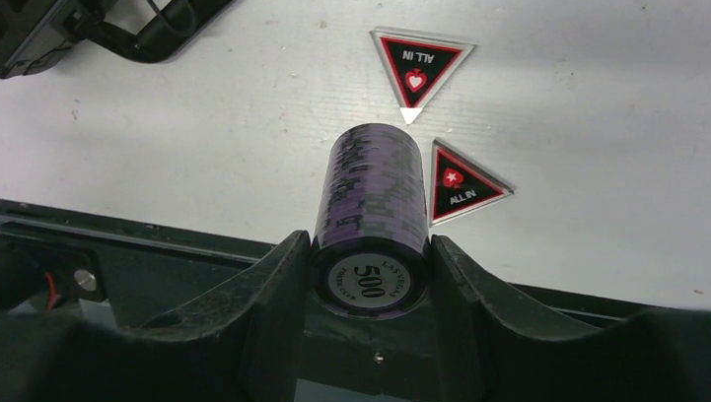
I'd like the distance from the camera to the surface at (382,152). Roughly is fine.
6 in, roughly.
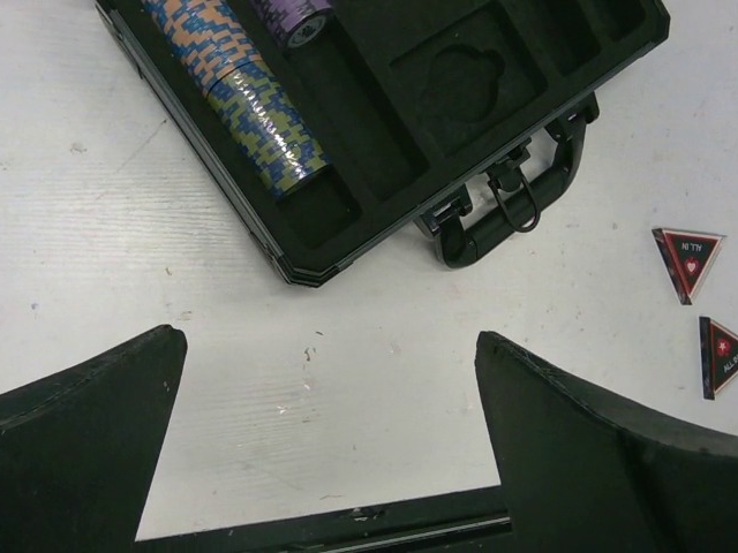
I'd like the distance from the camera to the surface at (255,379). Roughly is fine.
13 in, roughly.
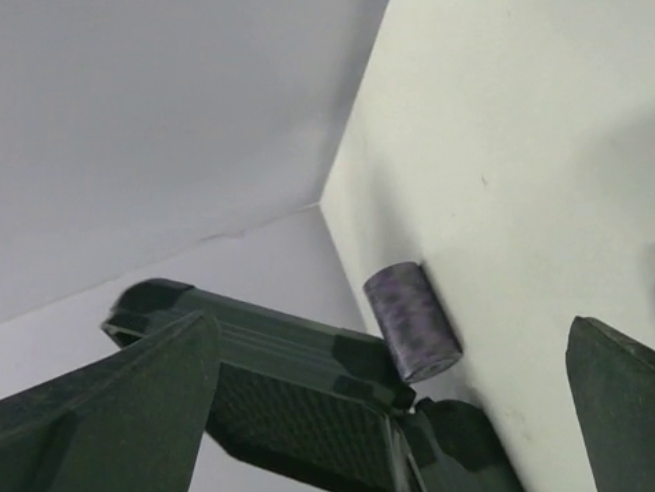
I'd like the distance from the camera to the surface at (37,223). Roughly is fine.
20 in, roughly.
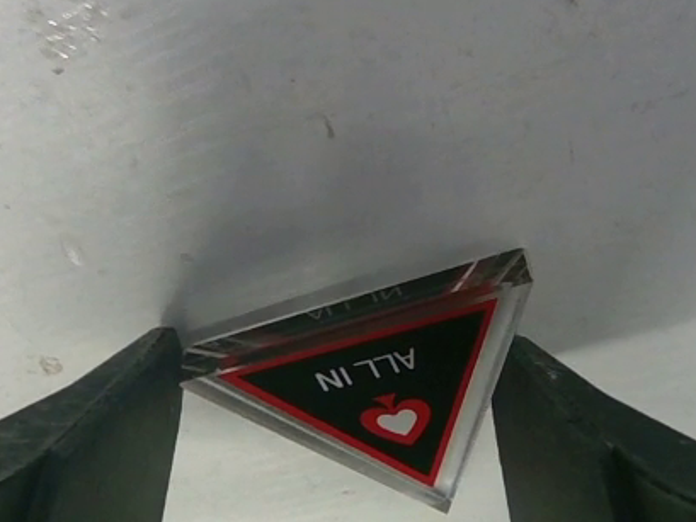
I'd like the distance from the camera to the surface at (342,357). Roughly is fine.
6 in, roughly.
